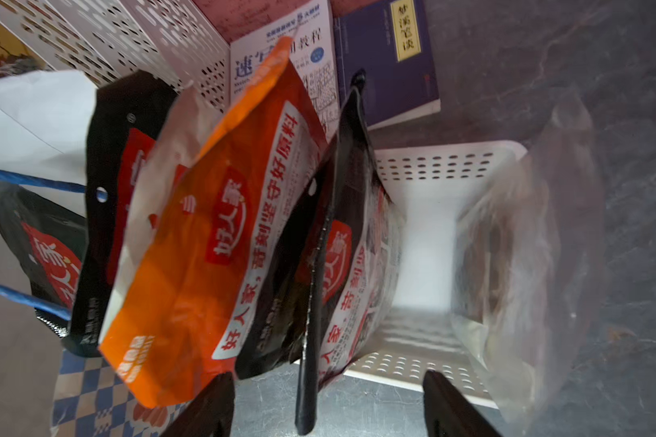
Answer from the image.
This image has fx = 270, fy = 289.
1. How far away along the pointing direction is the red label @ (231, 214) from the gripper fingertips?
Estimated 7.1 cm.
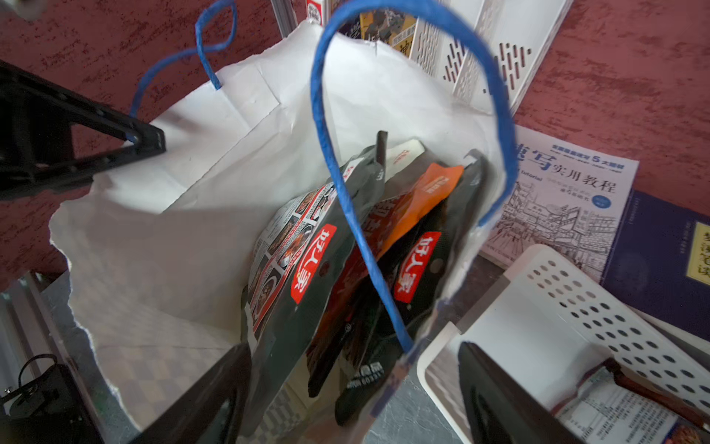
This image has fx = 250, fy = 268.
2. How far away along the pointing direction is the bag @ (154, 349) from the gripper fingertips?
Estimated 3.8 cm.
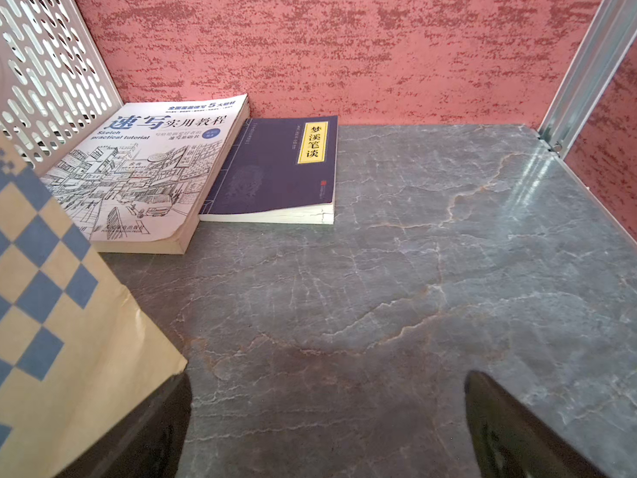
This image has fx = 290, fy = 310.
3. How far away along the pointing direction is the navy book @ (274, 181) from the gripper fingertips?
Estimated 22.8 cm.
